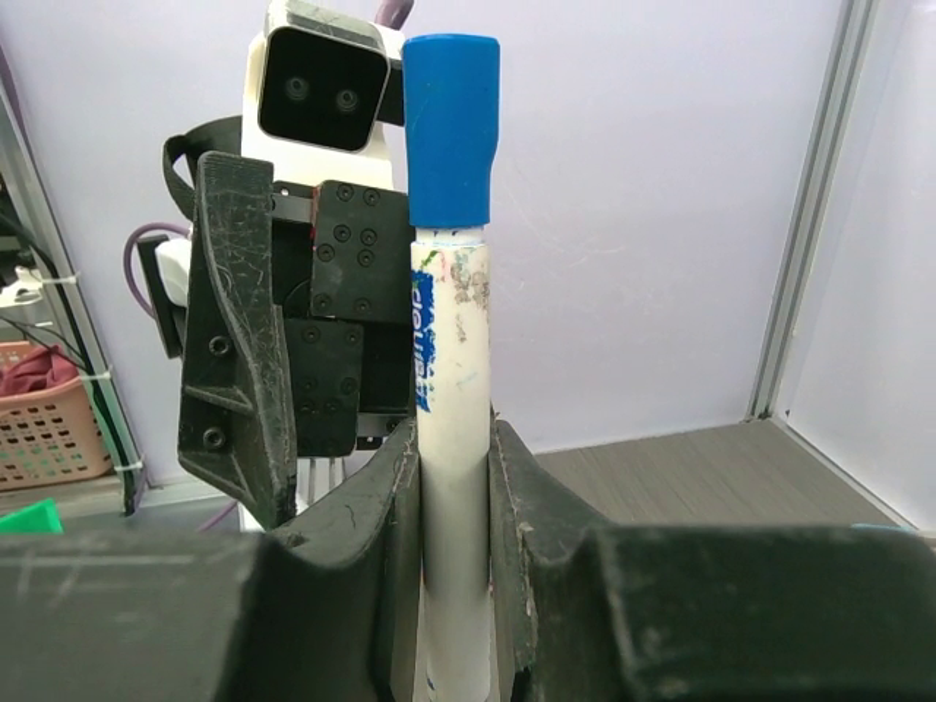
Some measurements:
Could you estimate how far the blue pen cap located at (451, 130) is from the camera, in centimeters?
Around 9.6 centimeters
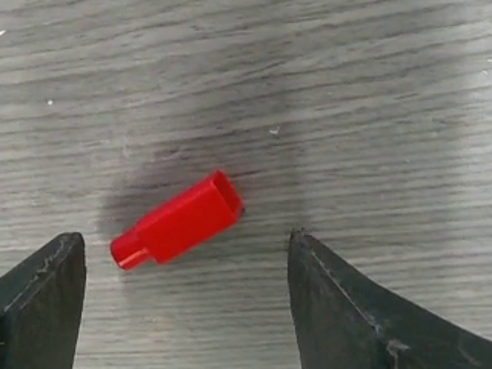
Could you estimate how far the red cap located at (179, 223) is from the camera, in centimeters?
Around 14.3 centimeters
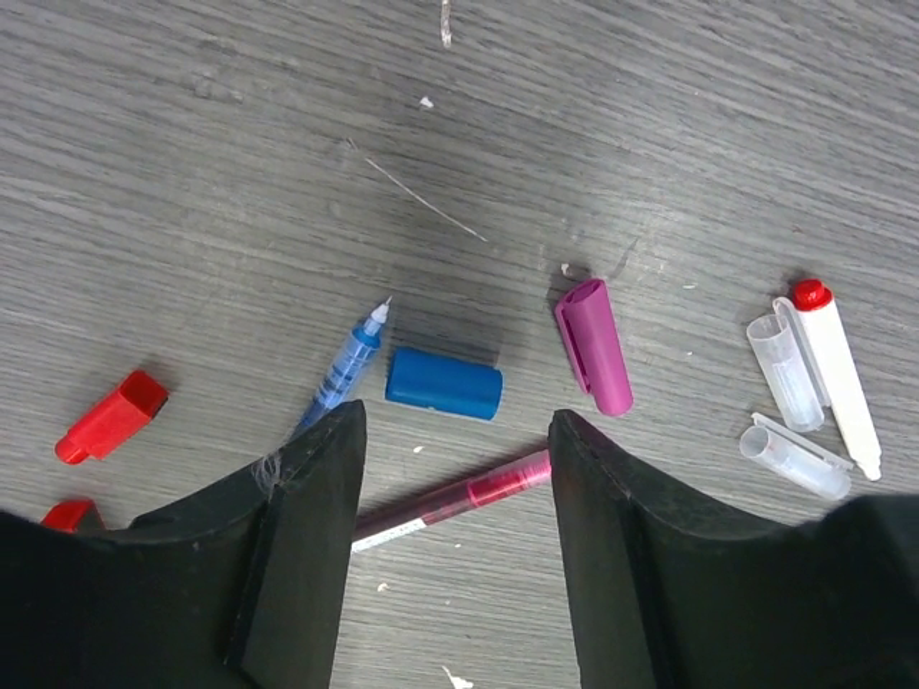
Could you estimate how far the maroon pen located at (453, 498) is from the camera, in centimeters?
Around 18.0 centimeters
